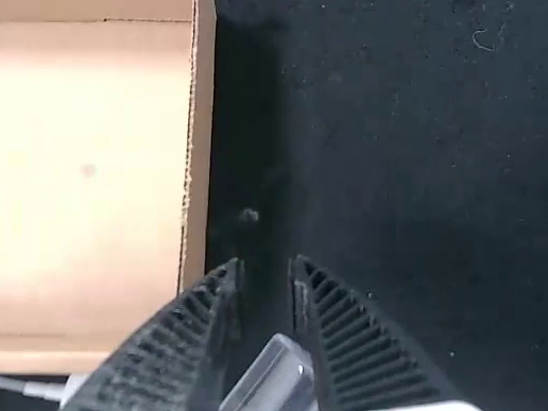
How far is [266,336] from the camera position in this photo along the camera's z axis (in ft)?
0.626

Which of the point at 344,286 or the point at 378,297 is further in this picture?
the point at 378,297

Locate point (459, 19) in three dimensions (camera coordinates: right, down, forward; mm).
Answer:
(82, -82, 213)

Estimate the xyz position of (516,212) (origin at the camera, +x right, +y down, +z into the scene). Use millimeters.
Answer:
(98, 3, 193)

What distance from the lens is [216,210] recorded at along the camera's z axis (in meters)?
0.204

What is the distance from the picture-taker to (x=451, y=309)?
0.613ft

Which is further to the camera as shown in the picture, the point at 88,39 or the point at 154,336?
the point at 88,39

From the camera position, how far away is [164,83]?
0.700 ft

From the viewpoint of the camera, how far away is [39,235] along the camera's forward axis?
0.668 feet

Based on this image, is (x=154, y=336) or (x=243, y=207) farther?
(x=243, y=207)

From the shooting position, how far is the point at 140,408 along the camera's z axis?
0.085 metres

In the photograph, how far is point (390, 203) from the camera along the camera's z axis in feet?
0.650

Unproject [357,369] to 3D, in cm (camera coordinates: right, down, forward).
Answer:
(1.6, 3.2, 9.3)

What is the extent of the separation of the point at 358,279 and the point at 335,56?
0.323ft

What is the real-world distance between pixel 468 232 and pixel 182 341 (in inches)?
5.34

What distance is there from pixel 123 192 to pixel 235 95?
0.210 ft

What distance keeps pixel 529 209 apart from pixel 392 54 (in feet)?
0.287

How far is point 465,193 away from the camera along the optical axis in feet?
0.645

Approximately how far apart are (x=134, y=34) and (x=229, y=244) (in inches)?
4.12

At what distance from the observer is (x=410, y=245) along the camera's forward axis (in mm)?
194

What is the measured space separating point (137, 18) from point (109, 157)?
6.4cm
